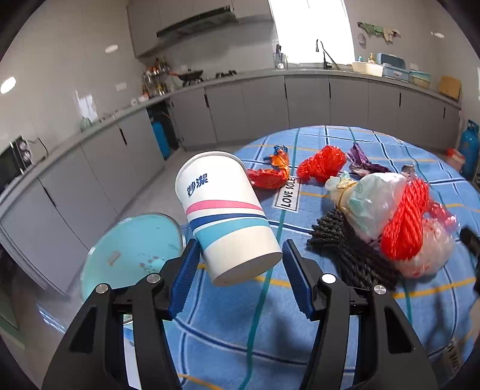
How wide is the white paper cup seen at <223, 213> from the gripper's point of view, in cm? About 5.1 cm, judging by the image.
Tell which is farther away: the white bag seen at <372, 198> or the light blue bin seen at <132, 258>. The light blue bin, it's more distant.
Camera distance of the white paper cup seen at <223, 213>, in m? Maybe 0.113 m.
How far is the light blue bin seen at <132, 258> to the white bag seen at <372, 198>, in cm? Best guess: 43.8 cm.
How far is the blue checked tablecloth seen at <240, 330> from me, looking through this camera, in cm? That's 13.7 cm.
